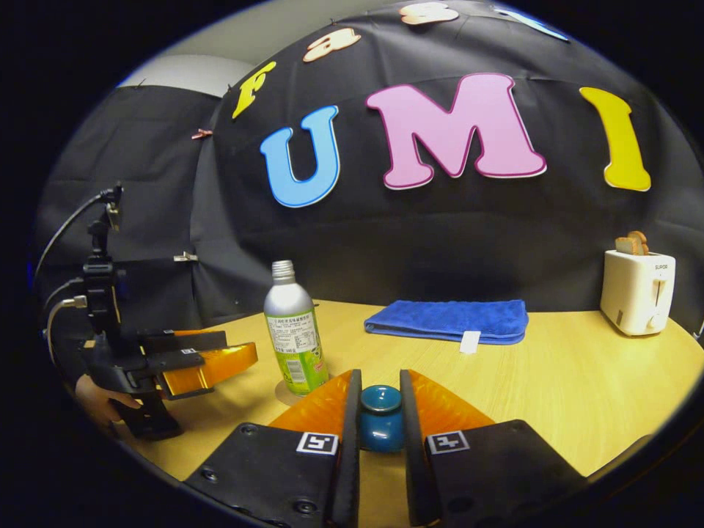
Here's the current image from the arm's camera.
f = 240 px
Q: Depth estimate for the folded blue towel @ (451, 323), please. Round it.
A: 0.46 metres
Q: Range to the bottle @ (293, 330)? Round it.
A: 0.26 metres
Q: Along the viewing direction, how far away is the spot at (212, 210)? Round it.
A: 0.98 metres
Q: camera to the spot at (481, 149) longer than camera to the spot at (283, 209)? Yes or no?
A: no
Q: Say how far the folded blue towel @ (451, 323) is from the bottle @ (293, 330). Round it.
A: 0.35 metres
Q: How far does the camera sit from the spot at (347, 224)? Round it.
A: 0.66 metres
